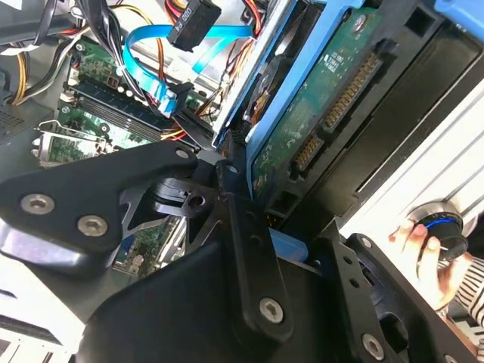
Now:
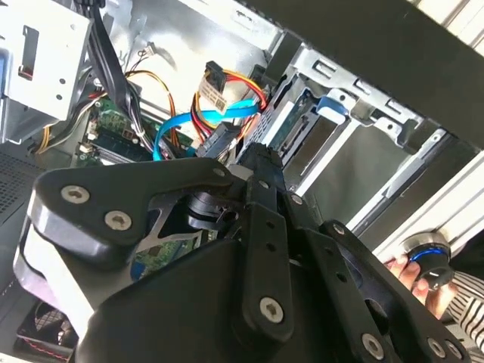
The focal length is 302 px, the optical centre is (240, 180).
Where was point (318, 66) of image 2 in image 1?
out of view
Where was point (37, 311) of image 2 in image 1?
hidden
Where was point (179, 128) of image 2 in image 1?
[167, 70]
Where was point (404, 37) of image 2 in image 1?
out of view
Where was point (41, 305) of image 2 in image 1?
hidden
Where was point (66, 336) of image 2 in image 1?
hidden
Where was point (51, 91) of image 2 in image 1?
out of view
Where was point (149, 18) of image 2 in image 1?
out of view
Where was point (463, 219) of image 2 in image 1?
[477, 187]
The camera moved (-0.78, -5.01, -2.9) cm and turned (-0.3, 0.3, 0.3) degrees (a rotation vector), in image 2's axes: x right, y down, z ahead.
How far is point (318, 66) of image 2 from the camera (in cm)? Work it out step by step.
Same point in image 1: out of view, so can't triangulate
Depth ~ 15.0 cm
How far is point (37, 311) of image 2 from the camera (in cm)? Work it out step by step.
Same point in image 1: hidden, so can't triangulate
Depth ~ 34.0 cm
